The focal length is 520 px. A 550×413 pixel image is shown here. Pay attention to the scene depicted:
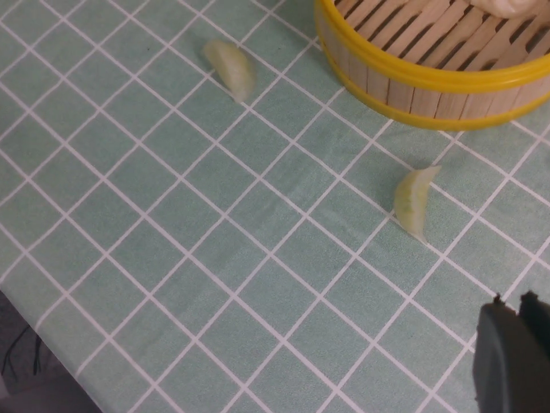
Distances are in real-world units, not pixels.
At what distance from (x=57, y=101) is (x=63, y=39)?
0.063 metres

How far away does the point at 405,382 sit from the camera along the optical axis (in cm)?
34.2

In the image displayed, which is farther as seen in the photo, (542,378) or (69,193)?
(69,193)

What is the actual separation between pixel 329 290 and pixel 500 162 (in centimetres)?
16.2

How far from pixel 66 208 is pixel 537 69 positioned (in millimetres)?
363

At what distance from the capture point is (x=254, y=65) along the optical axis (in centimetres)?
44.7

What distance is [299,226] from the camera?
1.286ft

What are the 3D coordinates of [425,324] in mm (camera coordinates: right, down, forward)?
(104, 82, 353)

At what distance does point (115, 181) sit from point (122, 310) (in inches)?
4.13

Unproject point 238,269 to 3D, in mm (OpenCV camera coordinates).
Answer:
(-27, 47, 387)

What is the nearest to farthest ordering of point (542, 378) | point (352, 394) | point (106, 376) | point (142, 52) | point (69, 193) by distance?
point (542, 378) → point (352, 394) → point (106, 376) → point (69, 193) → point (142, 52)

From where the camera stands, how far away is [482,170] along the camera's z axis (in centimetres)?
38.5

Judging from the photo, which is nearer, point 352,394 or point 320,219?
point 352,394

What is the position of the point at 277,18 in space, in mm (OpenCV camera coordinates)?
(2, -164, 459)

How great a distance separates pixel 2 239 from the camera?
42.5 centimetres

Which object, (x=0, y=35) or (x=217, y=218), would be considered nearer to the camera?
(x=217, y=218)

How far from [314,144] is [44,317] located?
0.793 ft

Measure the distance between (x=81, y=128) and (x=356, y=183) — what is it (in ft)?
0.772

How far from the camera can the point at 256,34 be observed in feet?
1.499

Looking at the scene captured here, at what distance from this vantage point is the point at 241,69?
43.5 cm

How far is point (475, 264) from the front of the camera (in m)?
0.362

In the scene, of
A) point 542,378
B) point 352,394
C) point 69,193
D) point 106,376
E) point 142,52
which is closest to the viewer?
point 542,378

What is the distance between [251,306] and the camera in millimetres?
376
